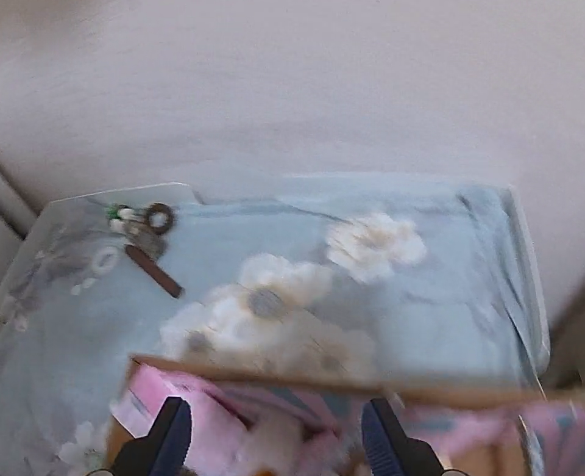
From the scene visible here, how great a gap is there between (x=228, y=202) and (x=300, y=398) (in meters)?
0.288

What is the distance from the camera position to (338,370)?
296 millimetres

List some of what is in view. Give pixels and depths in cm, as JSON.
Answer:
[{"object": "brown stick", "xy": [157, 274], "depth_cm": 39.0}]

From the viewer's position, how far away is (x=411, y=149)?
0.354 m

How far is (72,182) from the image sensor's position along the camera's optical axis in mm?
468

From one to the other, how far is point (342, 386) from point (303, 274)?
0.582 ft

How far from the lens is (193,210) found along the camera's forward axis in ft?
1.486

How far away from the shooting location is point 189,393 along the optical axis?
0.758 ft

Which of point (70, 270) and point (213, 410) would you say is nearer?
point (213, 410)

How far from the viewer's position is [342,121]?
0.347m

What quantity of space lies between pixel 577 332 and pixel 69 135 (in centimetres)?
75.2

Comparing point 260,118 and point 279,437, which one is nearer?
point 279,437

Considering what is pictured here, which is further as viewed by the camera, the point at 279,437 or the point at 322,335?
the point at 322,335

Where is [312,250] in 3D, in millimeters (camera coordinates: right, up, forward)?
(21, -12, 382)

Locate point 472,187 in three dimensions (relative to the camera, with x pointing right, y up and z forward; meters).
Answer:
(0.190, 0.060, 0.365)

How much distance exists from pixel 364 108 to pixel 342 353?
22.2 cm

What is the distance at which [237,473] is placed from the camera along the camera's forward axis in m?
0.218

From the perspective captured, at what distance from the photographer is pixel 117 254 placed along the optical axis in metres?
0.438
